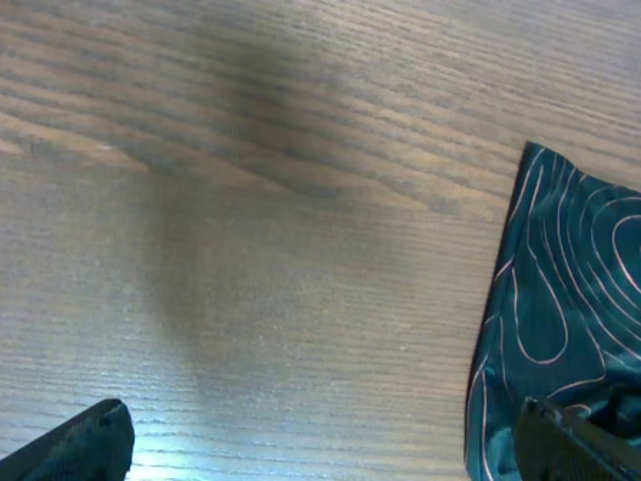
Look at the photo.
Looking at the image, does the fabric near (x=631, y=324) sit to the right of the end effector? Write 1 for yes and 0 for no.
1

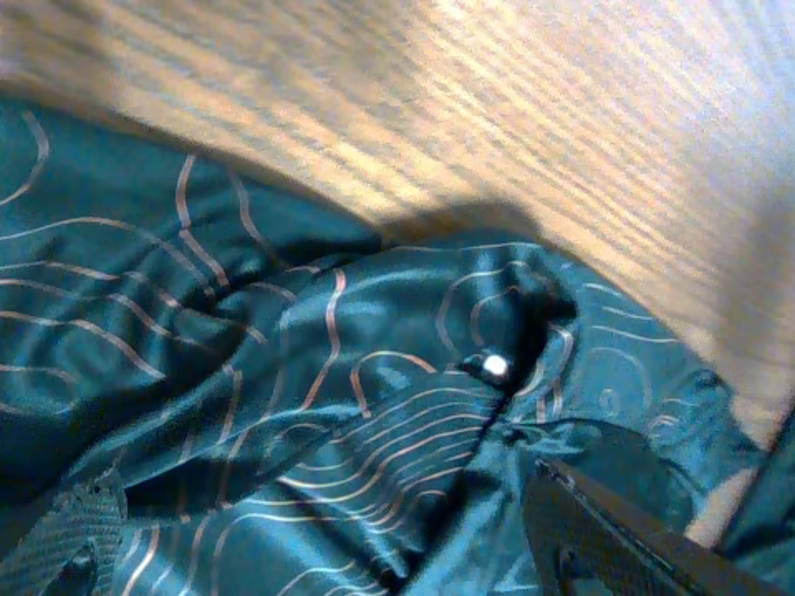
Looking at the image, does the fabric near (x=80, y=305) sit to the right of the end effector? Write 1 for yes and 0 for no.
0

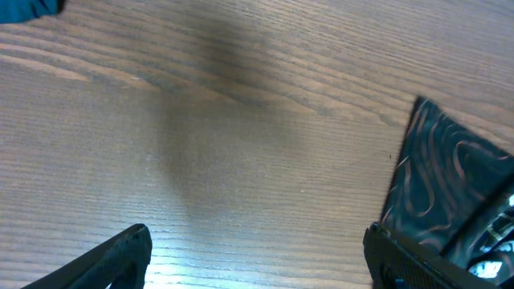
Looking at the image, does the fabric near (x=448, y=209) sit to the right of the end effector? Write 1 for yes and 0 for no.
1

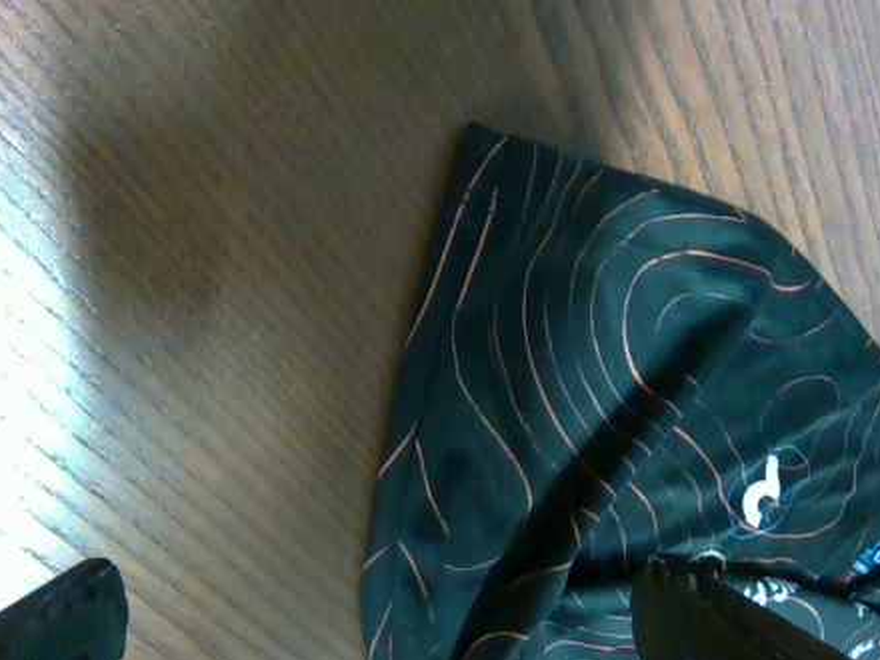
Looking at the image, does the fabric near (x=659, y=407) sit to the right of the end effector? Write 1 for yes and 0 for no.
1

